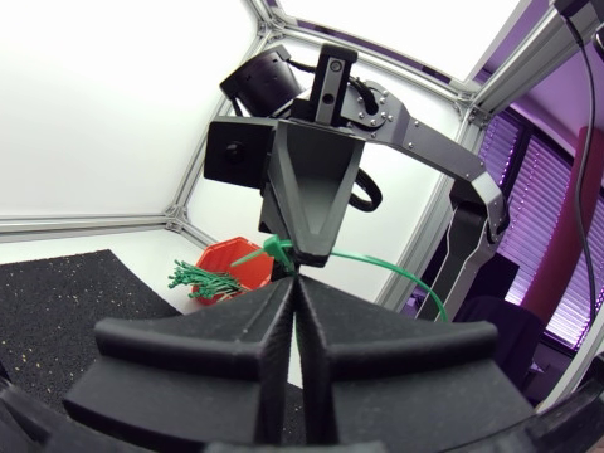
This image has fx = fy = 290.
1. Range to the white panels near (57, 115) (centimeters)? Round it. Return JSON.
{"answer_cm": 36}
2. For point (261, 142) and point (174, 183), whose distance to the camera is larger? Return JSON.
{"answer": "point (174, 183)"}
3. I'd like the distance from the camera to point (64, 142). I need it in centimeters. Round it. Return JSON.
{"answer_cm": 41}
